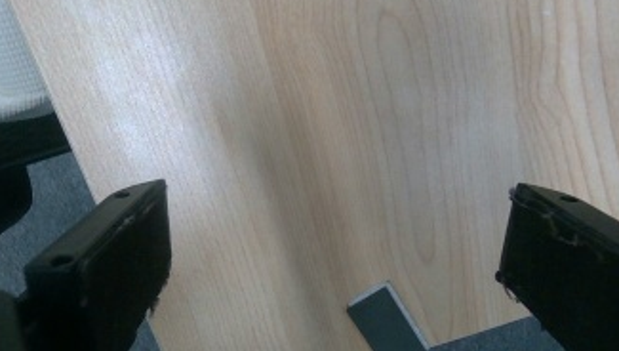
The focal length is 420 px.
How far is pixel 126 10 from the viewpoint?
0.14m

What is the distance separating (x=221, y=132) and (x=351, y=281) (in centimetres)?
8.3

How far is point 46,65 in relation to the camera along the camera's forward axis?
0.14 meters

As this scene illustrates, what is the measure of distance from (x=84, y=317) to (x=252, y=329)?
0.12m

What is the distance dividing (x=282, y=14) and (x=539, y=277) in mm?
116

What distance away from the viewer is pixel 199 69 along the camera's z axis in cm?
15.0

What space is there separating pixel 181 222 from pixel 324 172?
0.197 ft

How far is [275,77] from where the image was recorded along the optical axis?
0.15m

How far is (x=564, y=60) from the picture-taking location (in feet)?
0.55

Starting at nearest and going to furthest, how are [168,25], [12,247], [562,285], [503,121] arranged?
[562,285] < [168,25] < [503,121] < [12,247]

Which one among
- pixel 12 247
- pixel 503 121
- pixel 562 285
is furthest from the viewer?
pixel 12 247

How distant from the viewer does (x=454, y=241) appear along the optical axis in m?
0.18

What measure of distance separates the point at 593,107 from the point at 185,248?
0.18 metres

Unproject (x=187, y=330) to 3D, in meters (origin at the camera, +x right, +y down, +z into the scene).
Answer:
(-0.052, 0.066, 0.173)

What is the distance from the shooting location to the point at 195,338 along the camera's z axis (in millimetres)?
175

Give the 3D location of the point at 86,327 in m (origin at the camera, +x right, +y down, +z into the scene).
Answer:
(-0.035, 0.024, 0.064)

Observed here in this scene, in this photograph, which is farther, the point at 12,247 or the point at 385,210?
the point at 12,247

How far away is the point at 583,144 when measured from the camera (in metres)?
0.18

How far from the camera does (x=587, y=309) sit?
0.07 meters

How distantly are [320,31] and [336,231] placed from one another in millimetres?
78

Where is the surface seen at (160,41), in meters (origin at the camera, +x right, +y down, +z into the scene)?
(-0.053, -0.048, 0.146)

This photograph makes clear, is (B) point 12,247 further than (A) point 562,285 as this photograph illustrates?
Yes

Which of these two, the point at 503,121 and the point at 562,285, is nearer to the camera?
the point at 562,285
